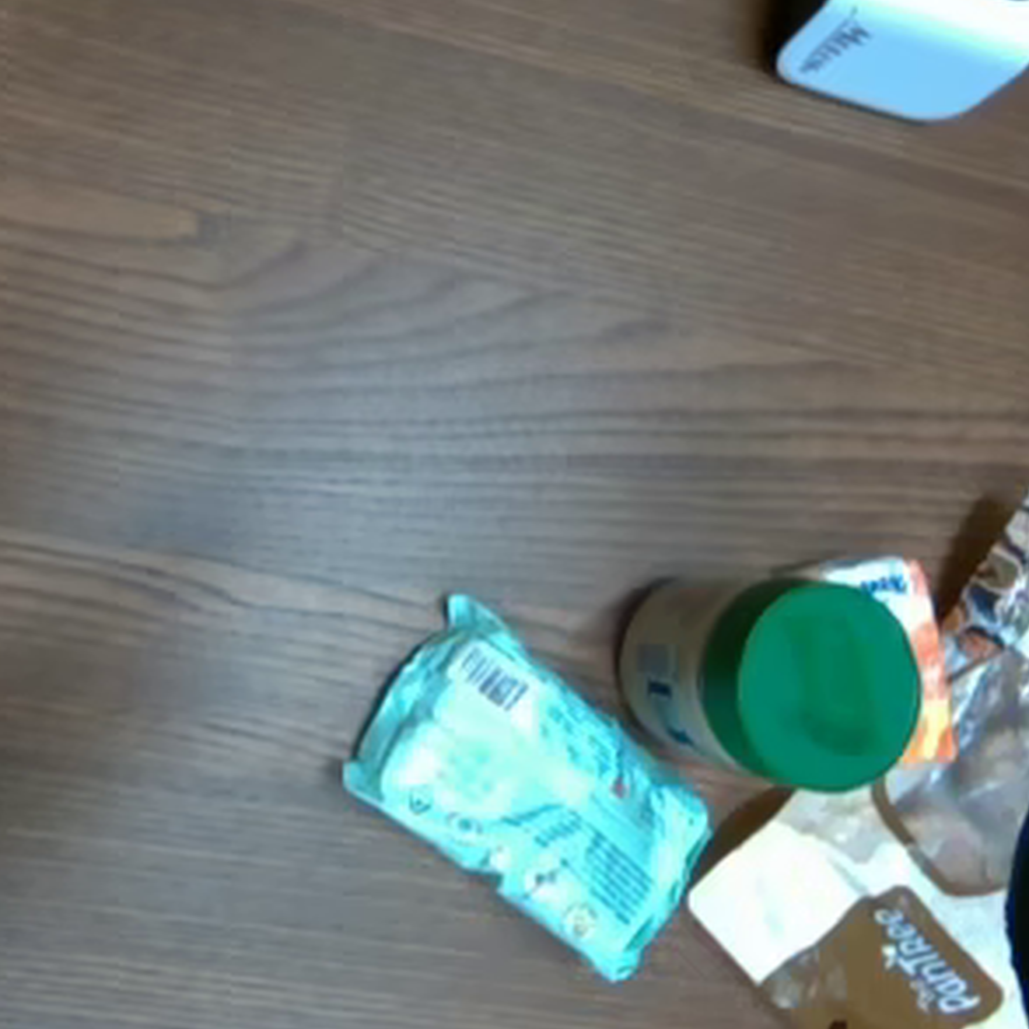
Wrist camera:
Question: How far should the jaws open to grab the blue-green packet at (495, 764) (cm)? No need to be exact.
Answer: 7 centimetres

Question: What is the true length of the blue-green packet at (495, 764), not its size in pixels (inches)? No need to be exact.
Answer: 5 inches

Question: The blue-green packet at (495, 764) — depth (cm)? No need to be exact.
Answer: 39 centimetres

